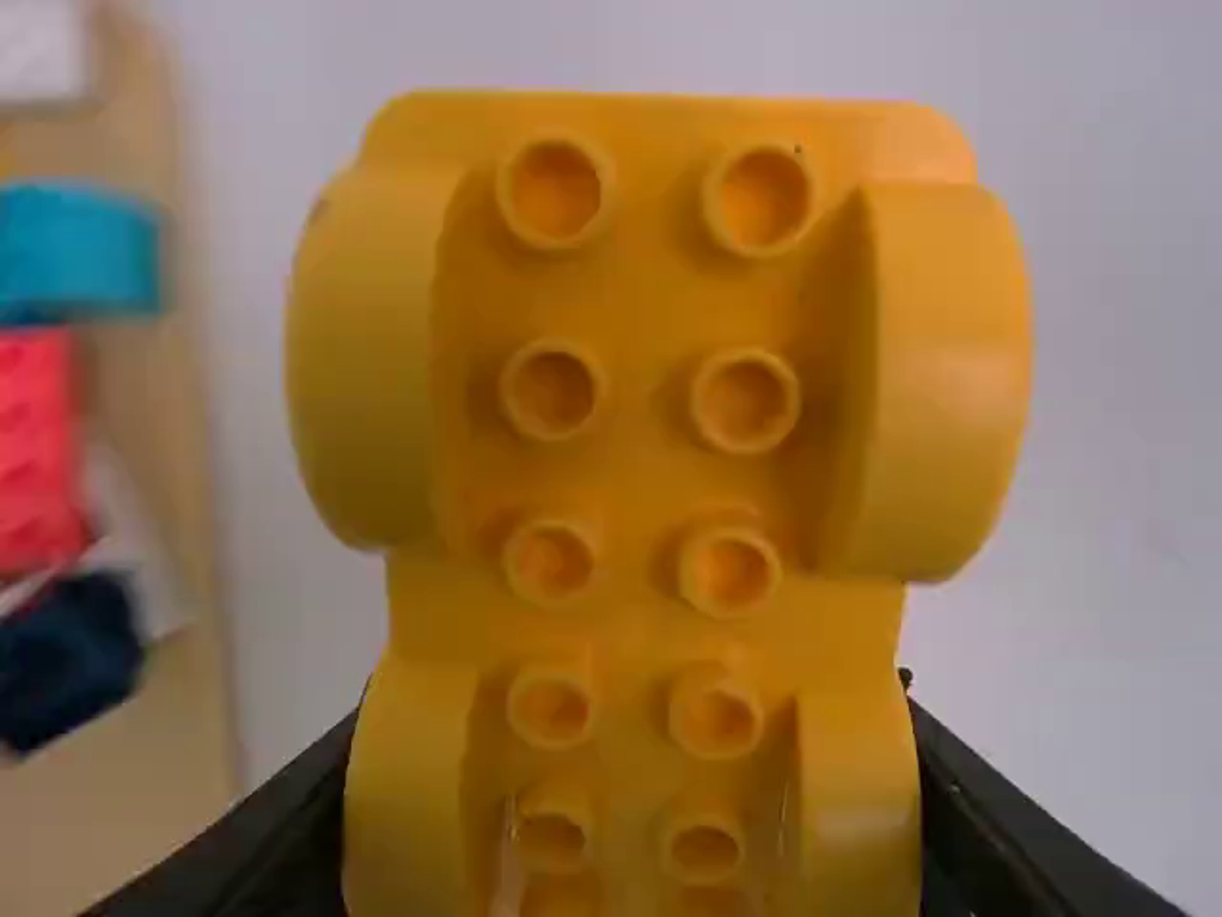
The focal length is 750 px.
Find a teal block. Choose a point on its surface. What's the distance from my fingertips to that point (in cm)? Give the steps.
Where the fingertips would meet: pixel (631, 736), depth ≈ 9.5 cm
Teal block: pixel (77, 255), depth ≈ 20.1 cm
Forward = object depth − fingertip depth = 20.1 − 9.5 = 10.6 cm
Right of the fingertips ≈ -15.0 cm
Down from the fingertips ≈ -9.2 cm
Straight-line distance = √(forward² + right² + down²) = √(10.6² + (-15.0)² + (-9.2)²) = 20.5 cm
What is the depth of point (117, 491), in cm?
21.5
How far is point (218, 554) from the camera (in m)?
0.227
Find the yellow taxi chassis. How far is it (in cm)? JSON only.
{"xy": [650, 461], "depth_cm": 7.0}
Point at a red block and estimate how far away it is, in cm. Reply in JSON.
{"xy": [33, 449], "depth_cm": 19.9}
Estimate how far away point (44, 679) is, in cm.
17.9
